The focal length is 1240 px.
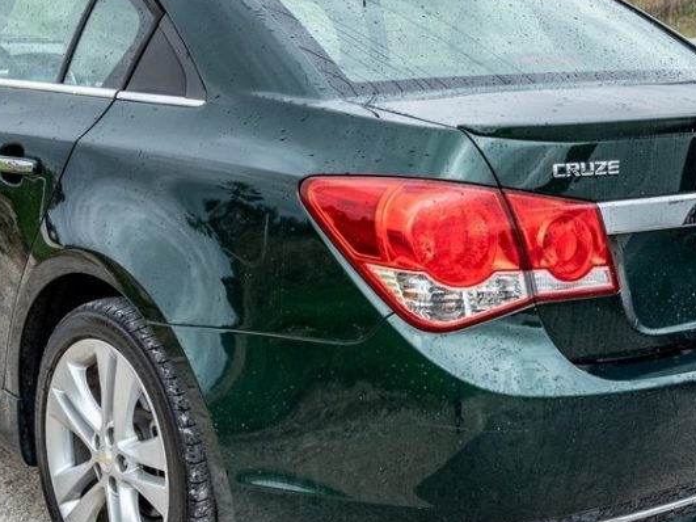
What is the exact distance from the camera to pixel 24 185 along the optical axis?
3005mm

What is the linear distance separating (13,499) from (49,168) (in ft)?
3.51

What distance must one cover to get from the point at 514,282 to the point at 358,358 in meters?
0.32

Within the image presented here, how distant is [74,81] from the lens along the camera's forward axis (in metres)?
3.07

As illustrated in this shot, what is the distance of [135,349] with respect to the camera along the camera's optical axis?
265 centimetres

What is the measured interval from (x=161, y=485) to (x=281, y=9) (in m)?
1.09

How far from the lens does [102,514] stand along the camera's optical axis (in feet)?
9.67

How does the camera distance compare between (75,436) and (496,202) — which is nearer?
(496,202)

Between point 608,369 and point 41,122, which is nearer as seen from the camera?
point 608,369

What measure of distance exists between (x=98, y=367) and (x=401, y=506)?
2.86 ft

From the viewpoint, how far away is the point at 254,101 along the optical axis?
2580 mm

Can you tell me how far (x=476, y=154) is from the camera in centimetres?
225

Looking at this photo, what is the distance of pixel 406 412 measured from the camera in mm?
2245

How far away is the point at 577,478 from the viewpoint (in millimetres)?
2281

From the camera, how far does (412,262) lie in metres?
2.24

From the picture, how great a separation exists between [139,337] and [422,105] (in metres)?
0.78

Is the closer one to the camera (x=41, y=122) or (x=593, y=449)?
(x=593, y=449)

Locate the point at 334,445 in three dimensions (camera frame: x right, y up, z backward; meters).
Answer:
(-0.03, -0.35, -2.34)

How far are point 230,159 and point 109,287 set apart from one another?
520 mm

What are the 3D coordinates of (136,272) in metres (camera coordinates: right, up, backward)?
(-0.45, -0.02, -2.63)

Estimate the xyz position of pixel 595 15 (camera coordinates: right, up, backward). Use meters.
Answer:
(0.68, 0.67, -3.42)
